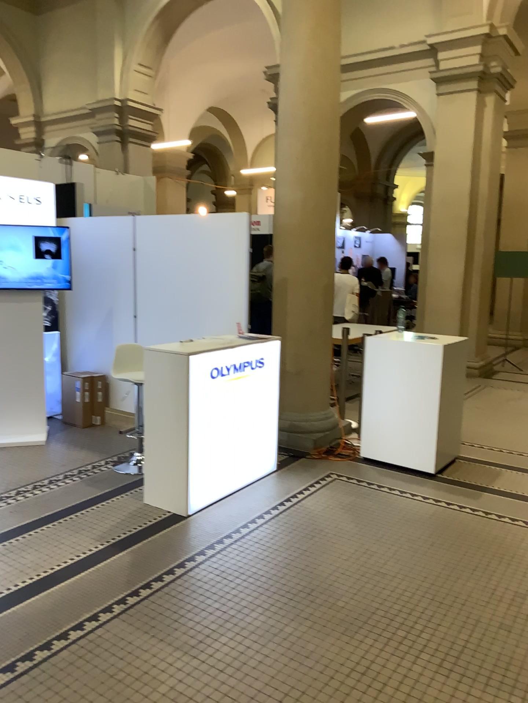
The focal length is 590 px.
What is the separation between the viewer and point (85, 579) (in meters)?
2.82

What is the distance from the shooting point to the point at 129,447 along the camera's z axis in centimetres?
480

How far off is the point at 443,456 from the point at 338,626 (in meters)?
2.22

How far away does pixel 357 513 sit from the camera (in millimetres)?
3670

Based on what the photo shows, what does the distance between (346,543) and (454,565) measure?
572 millimetres

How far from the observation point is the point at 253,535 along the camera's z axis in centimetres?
334

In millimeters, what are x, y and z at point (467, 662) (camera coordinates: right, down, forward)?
(798, 1234, 2314)

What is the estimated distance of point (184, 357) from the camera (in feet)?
11.5

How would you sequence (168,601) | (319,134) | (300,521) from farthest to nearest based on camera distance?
(319,134) → (300,521) → (168,601)

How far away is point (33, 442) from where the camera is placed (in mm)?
4980

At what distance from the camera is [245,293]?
15.4ft

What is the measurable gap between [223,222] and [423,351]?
1845 millimetres

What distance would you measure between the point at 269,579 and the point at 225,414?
4.05ft

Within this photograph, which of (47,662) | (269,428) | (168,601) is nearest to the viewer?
(47,662)

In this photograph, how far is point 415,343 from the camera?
14.2ft

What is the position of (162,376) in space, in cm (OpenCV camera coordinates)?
(-62, 16, 356)

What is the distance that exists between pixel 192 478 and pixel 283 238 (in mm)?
2195

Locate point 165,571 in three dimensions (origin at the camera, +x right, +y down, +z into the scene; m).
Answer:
(-0.49, 1.10, 2.90)

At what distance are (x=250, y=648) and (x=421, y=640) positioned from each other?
711 mm

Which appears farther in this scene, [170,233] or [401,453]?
[170,233]

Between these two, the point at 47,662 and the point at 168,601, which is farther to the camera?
the point at 168,601

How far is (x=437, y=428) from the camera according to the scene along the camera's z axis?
432cm
